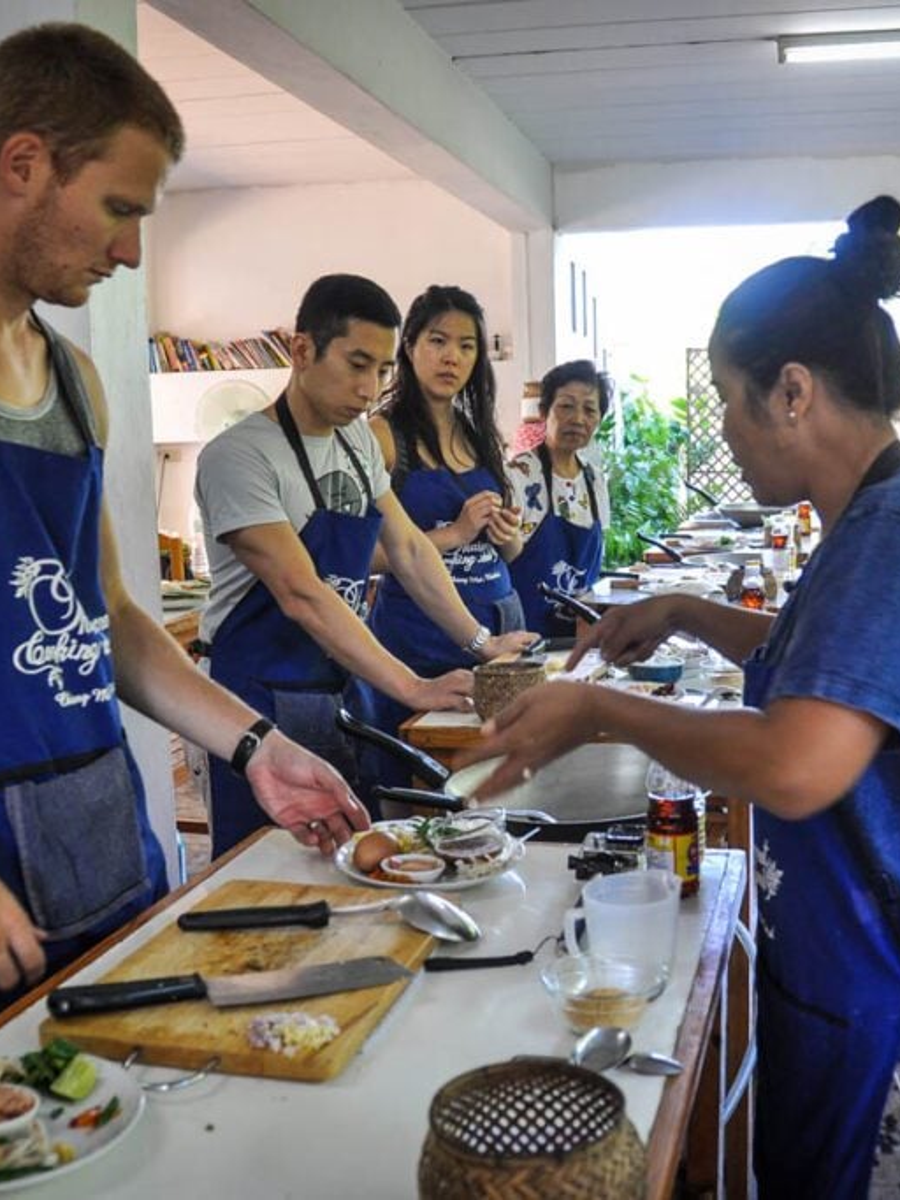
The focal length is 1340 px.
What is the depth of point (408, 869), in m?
1.824
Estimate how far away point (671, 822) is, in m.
1.788
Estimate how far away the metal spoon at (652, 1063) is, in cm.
131.1
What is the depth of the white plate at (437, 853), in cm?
183.3
